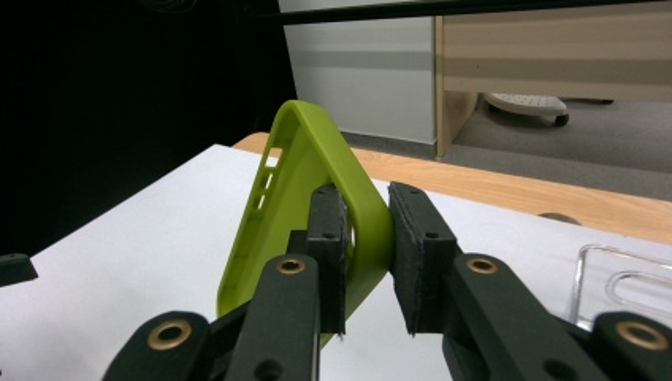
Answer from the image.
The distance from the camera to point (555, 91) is 47 inches.
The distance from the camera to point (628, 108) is 65 inches.
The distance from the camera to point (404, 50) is 55 inches.
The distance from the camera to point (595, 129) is 62 inches.
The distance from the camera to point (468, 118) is 73 inches.
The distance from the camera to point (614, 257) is 12 inches.
